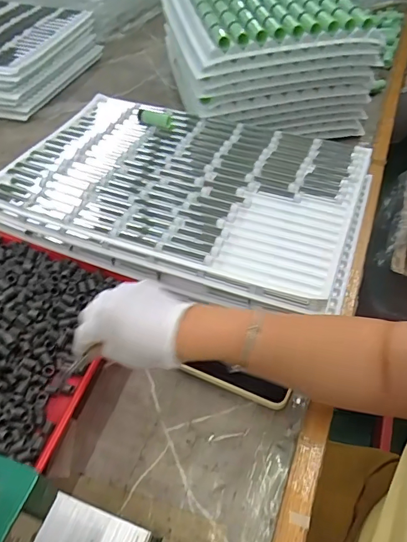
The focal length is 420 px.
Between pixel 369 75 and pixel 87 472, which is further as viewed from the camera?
pixel 369 75

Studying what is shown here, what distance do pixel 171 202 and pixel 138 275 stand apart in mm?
112

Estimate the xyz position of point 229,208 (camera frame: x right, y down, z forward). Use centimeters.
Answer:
(3.6, -8.5, 57.2)

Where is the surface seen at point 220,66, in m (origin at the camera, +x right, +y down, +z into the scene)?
(0.028, -0.319, 0.655)

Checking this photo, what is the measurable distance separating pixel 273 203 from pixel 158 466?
361 mm

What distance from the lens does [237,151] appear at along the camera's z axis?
65.7 centimetres

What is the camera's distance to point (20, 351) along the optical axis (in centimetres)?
50.8

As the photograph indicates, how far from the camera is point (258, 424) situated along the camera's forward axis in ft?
1.530

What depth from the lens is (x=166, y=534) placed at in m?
0.408

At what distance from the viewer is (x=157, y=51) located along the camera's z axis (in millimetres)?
1113

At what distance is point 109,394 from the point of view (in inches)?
19.80

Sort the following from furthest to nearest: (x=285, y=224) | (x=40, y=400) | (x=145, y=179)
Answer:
1. (x=145, y=179)
2. (x=285, y=224)
3. (x=40, y=400)

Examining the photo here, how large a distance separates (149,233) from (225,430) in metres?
0.253

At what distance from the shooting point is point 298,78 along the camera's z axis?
0.689m

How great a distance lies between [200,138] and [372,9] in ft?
2.719

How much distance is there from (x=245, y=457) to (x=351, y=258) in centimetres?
29.8

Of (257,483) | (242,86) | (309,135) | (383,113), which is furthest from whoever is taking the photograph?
(383,113)

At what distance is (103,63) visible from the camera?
3.595ft

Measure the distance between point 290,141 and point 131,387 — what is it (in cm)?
44.0

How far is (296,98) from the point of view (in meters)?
0.718

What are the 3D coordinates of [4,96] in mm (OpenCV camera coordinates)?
(-415, -367, 911)

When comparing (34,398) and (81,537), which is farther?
(34,398)

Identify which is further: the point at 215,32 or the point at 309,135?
the point at 309,135
